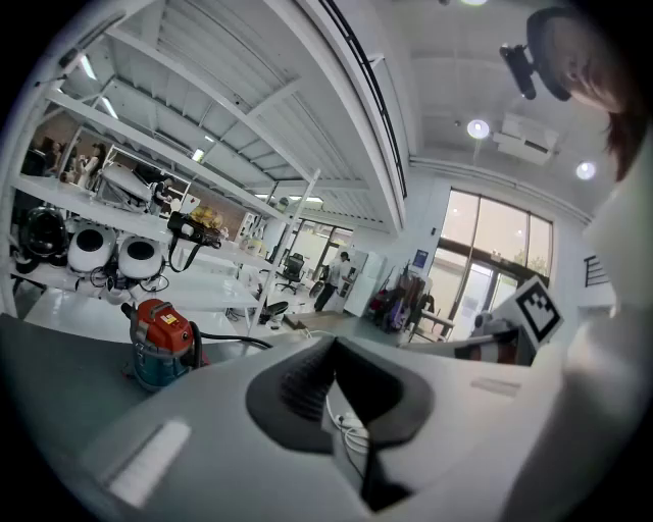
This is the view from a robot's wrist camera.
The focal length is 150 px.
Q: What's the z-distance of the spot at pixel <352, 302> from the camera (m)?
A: Around 3.81 m.
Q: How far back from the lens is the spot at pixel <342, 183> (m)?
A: It's 2.88 m away.
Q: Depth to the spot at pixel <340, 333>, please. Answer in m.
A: Roughly 2.25 m.
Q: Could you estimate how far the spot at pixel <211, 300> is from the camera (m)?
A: That's 0.95 m.
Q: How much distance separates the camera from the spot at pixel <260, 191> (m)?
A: About 4.94 m.
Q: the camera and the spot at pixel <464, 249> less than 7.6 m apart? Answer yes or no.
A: Yes
